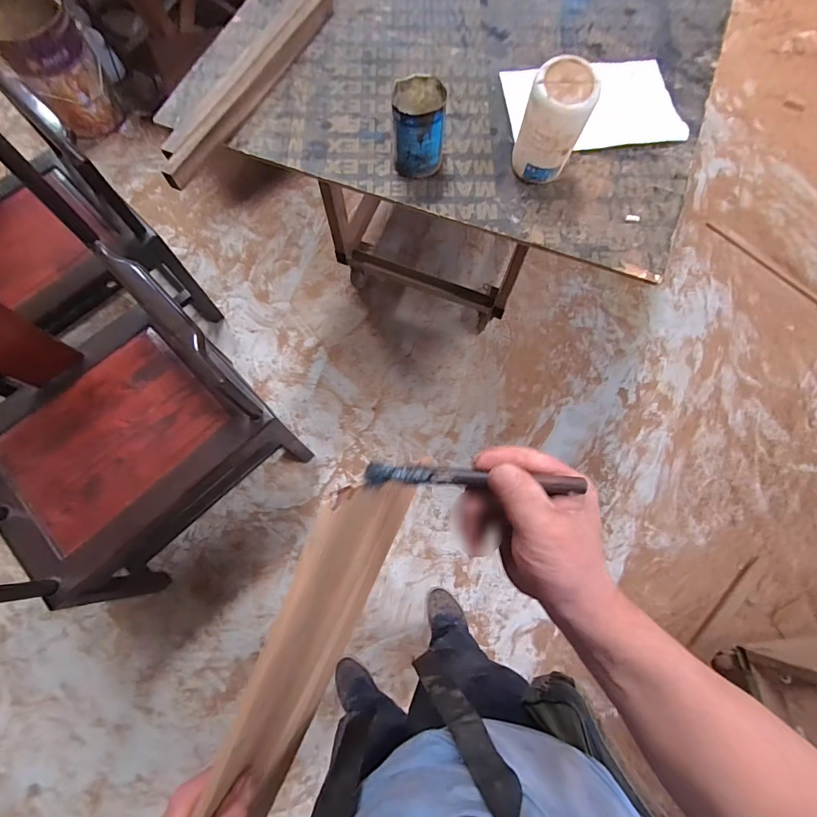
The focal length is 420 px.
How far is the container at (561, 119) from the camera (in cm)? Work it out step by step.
Edges: (576, 55), (536, 184)
Real span ≈ 20.6 cm
Span in the image = √((576 - 536)² + (184 - 55)²) = 135 px
Distance = focal length · real span / span in the image = 420 · 20.6 / 135 = 64.1 cm
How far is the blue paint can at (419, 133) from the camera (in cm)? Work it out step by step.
Edges: (419, 74), (419, 178)
Real span ≈ 16.7 cm
Span in the image = 178 - 74 = 104 px
Distance = focal length · real span / span in the image = 420 · 16.7 / 104 = 67.4 cm
